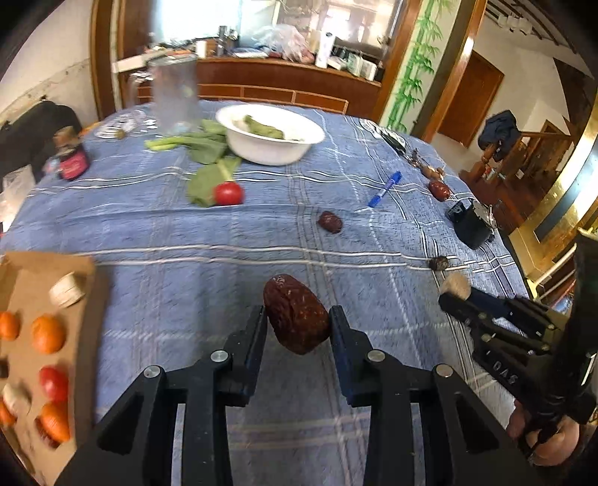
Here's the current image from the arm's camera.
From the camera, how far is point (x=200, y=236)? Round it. 21 centimetres
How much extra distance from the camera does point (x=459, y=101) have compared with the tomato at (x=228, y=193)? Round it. 259 centimetres
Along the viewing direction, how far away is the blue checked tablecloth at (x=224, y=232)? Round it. 22 centimetres
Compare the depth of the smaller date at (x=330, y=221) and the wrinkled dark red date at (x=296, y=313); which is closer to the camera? the wrinkled dark red date
